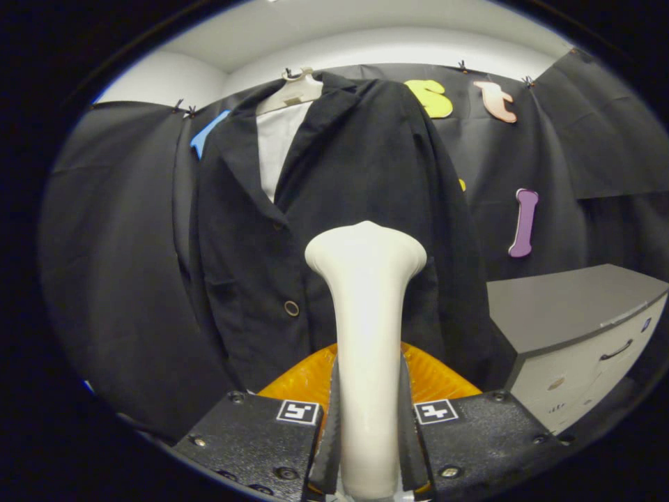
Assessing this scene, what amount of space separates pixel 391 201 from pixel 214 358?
0.432 metres

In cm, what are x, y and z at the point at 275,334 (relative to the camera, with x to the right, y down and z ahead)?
(-8.5, 13.0, 28.4)

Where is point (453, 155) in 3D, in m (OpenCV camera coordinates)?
(0.386, -0.377, 0.617)

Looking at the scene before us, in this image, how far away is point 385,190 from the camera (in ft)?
0.854

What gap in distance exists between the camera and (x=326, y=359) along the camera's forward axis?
4.46 inches

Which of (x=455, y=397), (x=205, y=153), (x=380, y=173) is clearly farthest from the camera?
(x=205, y=153)

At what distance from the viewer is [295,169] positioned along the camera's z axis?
0.917 feet

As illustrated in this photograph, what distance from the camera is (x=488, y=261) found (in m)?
0.657

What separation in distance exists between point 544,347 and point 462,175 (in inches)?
26.12

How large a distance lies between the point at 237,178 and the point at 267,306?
0.671 ft

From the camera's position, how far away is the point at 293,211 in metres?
0.281

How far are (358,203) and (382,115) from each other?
6.67 inches

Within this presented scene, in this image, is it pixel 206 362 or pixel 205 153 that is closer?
pixel 205 153

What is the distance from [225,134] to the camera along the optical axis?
0.291m

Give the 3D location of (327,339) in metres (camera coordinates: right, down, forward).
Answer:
(-0.012, 0.127, 0.264)

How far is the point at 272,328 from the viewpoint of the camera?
28.5 centimetres

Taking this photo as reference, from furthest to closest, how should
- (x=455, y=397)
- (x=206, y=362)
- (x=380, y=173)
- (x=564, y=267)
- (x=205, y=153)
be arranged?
(x=206, y=362) > (x=564, y=267) > (x=205, y=153) > (x=380, y=173) > (x=455, y=397)

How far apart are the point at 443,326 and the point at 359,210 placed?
217mm

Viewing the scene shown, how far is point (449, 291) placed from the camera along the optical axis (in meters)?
0.273

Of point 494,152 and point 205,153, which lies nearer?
point 205,153

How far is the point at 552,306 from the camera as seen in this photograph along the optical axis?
0.221 meters

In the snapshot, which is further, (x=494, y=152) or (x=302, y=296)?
(x=494, y=152)

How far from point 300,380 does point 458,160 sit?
2.631 ft
